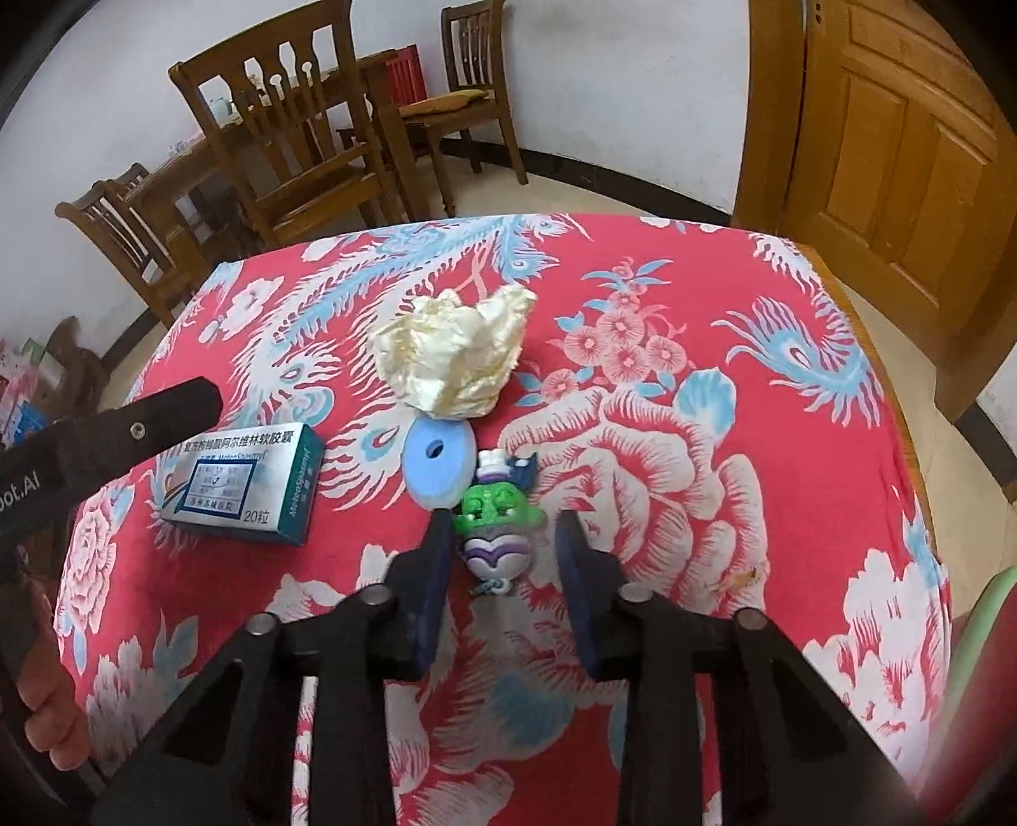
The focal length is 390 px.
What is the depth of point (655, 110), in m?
0.897
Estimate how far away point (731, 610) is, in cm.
10.2
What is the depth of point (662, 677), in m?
0.053
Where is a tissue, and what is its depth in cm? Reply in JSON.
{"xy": [446, 356], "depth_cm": 11.9}
